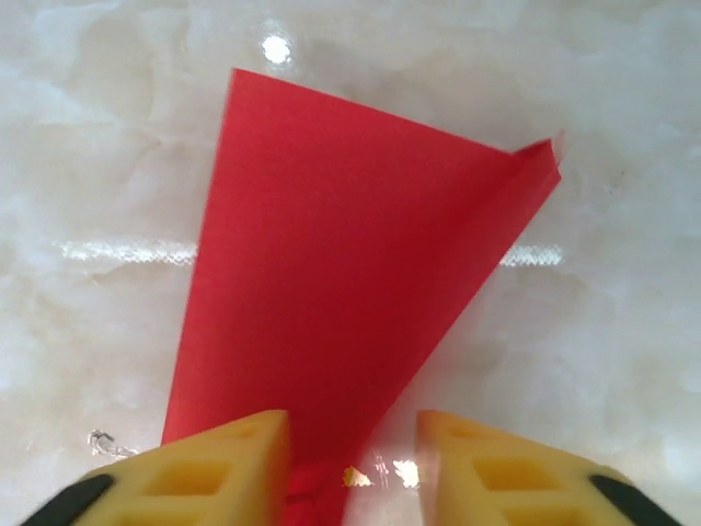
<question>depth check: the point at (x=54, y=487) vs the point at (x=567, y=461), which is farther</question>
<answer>The point at (x=54, y=487).</answer>
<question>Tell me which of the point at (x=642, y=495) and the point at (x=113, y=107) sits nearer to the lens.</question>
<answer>The point at (x=642, y=495).</answer>
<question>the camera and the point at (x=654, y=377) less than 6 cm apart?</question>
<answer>No.</answer>
